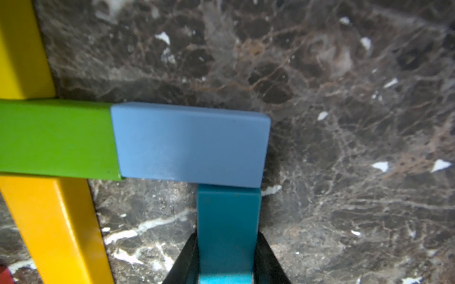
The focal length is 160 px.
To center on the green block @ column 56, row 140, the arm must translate left.
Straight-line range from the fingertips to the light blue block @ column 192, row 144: 6cm.
